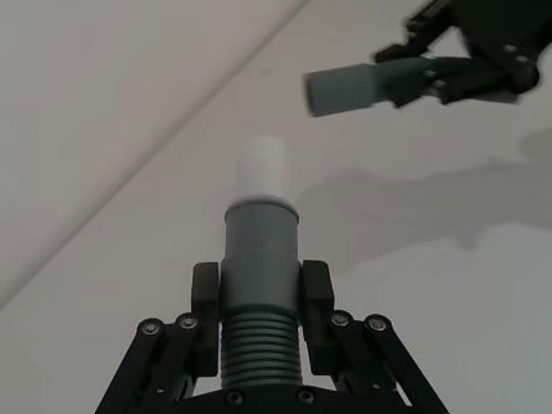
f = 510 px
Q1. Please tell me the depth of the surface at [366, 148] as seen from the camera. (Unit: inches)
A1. 17.0 inches

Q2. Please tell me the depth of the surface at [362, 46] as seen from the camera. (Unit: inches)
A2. 22.5 inches

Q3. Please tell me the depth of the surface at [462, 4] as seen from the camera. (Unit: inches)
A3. 10.9 inches

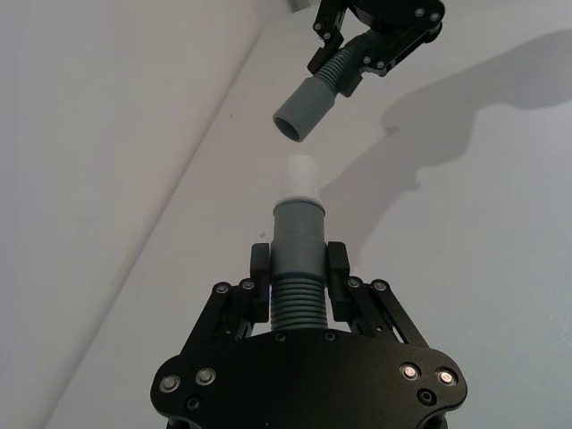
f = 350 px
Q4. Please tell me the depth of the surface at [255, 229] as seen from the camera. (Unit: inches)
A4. 14.7 inches

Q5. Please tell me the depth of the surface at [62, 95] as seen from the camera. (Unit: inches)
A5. 14.4 inches

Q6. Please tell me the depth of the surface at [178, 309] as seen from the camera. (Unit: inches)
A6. 13.4 inches

